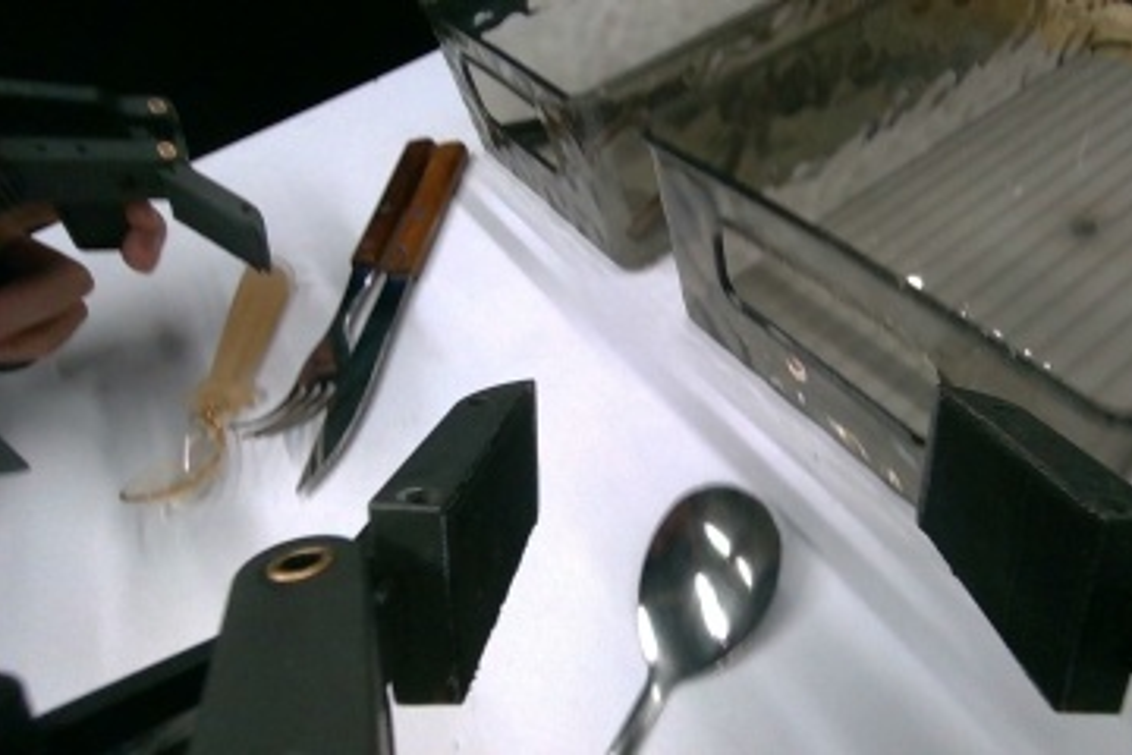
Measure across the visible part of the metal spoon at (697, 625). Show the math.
Actual size ≈ 2.9 cm
Edges: (640, 614), (748, 636)
Apparent size = √((748 - 640)² + (636 - 614)²) = 110 px
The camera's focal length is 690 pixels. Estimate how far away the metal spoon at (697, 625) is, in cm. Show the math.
Depth = focal length × actual size / apparent size = 690 × 2.9 / 110 = 18.2 cm
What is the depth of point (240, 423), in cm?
26.6
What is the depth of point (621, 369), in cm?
24.6
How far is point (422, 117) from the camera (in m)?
0.402
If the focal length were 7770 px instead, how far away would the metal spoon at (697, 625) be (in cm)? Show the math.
Depth = focal length × actual size / apparent size = 7770 × 2.9 / 110 = 204.8 cm
